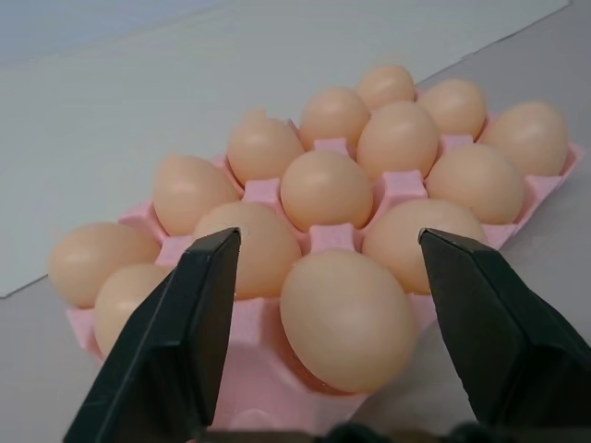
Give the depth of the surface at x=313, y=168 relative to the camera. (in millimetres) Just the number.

164

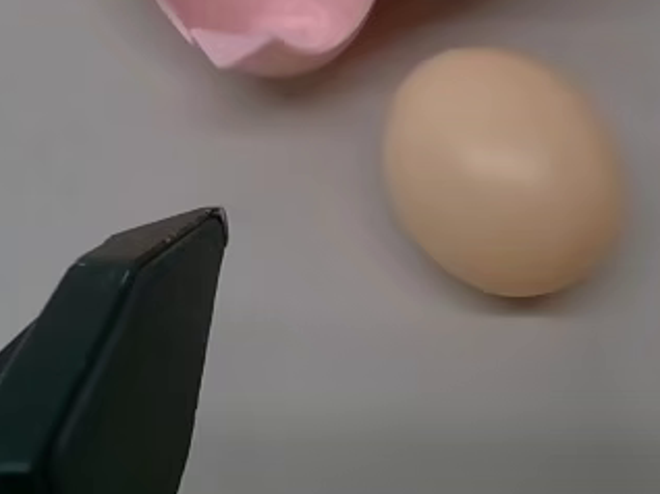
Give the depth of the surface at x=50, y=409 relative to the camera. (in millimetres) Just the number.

65

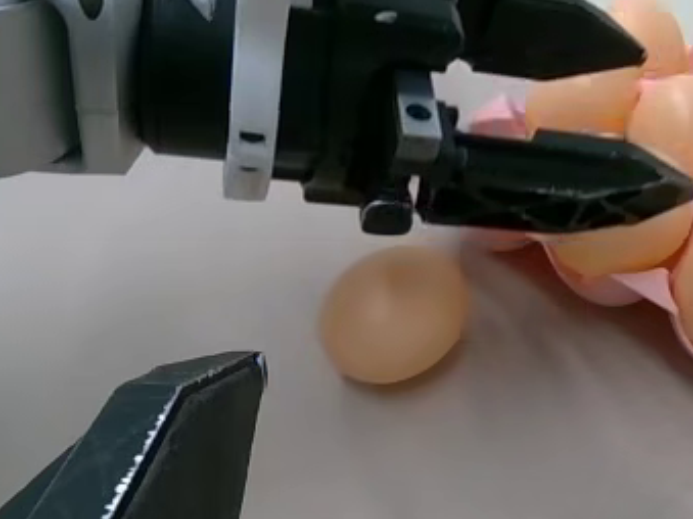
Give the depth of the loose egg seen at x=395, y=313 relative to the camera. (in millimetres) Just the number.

241

